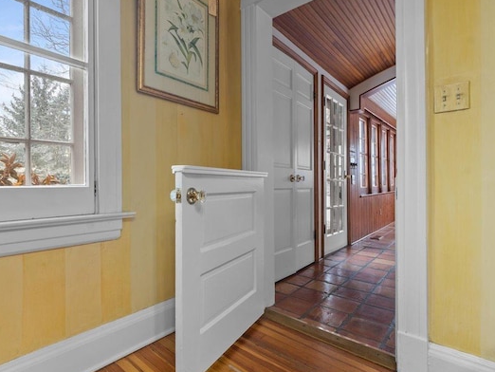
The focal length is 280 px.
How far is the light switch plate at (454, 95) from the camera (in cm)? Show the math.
Endpoints: (434, 97), (469, 97)
True span ≈ 14.8 cm
Span in pixels = 469 - 434 = 35 px
Depth = focal length × true span / span in pixels = 280 × 14.8 / 35 = 118.4 cm
